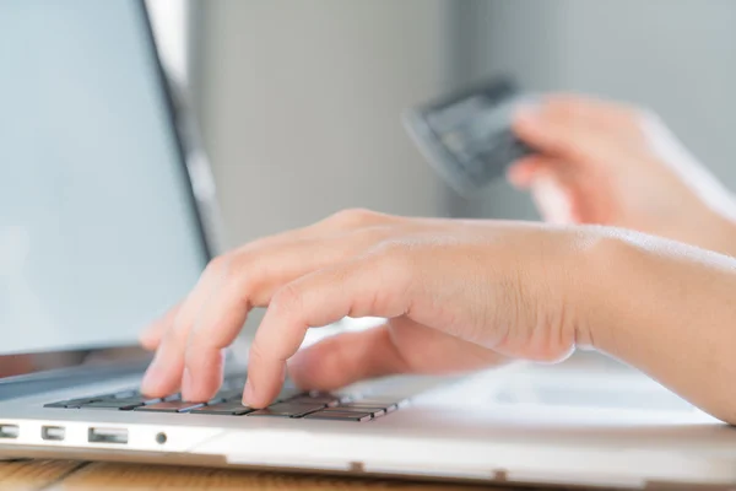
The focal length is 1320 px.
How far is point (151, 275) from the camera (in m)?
0.492
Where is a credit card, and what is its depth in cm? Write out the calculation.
Position in the image: (470, 133)
Endpoints: (426, 157), (532, 98)
Size in the image = √((532 − 426)² + (157 − 98)²) = 121 px
Physical size ≈ 6.3 cm
Distance from the camera = focal length × physical size ÷ size in the image = 1320 × 6.3 ÷ 121 = 68.7 cm
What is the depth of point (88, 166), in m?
0.454
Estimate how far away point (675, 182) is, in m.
0.663
